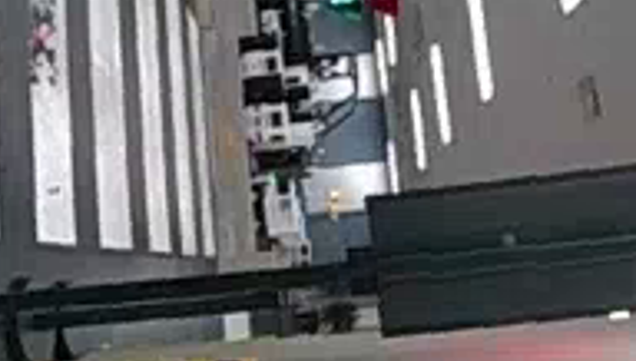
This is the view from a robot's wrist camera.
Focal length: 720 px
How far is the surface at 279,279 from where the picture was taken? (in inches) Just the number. 64.5
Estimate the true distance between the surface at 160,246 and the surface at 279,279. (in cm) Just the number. 299.0
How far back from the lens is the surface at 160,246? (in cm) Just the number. 447.9
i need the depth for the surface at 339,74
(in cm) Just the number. 800.5
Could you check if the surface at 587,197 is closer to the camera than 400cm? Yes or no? Yes.
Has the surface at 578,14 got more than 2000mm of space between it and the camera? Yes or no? Yes.
